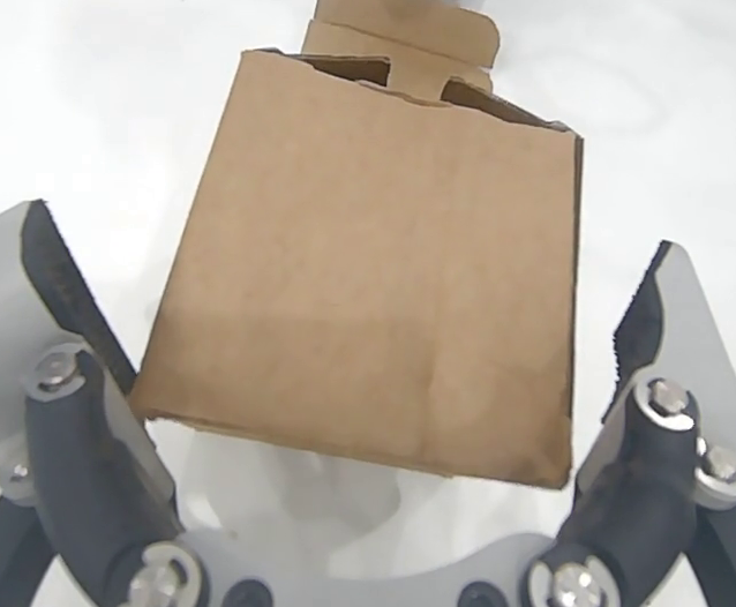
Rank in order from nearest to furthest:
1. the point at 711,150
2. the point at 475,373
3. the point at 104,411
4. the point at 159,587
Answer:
the point at 159,587
the point at 104,411
the point at 475,373
the point at 711,150

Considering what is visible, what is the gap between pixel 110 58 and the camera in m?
0.198

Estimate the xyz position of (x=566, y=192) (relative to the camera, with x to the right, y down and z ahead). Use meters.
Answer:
(0.044, -0.024, 0.119)

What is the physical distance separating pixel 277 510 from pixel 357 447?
0.078 metres

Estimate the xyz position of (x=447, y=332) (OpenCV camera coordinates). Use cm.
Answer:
(1.5, 0.5, 10.4)

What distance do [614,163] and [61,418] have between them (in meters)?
0.217

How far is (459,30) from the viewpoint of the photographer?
7.61 inches

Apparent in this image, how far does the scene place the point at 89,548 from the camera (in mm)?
69

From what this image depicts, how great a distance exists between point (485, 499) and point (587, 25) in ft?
0.686

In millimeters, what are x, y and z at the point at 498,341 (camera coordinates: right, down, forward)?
(25, 7, 106)

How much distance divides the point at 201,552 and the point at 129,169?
156 mm

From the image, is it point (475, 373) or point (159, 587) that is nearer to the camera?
point (159, 587)

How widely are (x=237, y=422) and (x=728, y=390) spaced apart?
0.082 meters

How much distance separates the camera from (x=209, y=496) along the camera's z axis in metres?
0.167

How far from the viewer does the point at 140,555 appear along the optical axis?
0.220ft

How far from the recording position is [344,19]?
186 mm

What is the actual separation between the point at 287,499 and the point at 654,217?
0.567 ft

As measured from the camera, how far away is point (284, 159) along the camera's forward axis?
10.8 cm

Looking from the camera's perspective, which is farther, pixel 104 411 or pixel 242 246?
pixel 242 246

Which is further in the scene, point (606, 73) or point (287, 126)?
point (606, 73)

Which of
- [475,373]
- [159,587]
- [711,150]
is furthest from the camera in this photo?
[711,150]

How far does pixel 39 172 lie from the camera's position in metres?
0.183

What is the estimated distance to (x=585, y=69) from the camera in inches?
9.17
